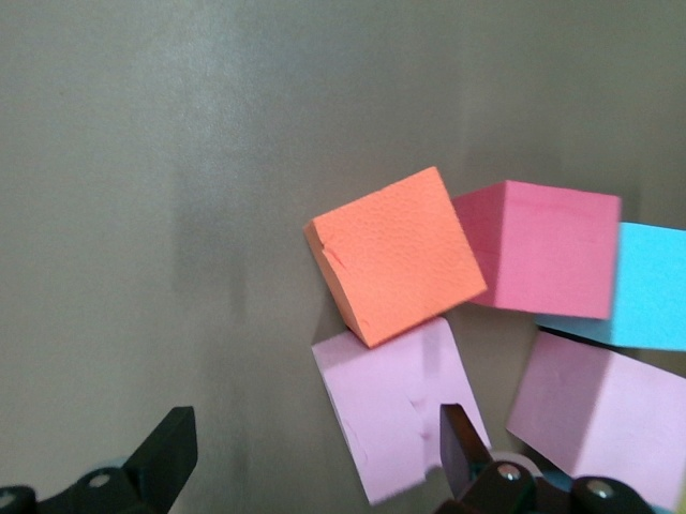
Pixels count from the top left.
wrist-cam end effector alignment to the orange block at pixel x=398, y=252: 0.03 metres right / 0.06 metres up
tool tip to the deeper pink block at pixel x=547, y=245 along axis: 0.03 metres
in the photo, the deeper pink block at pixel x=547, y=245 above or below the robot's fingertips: above
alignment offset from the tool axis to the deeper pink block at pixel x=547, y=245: 0.10 metres right / 0.06 metres up
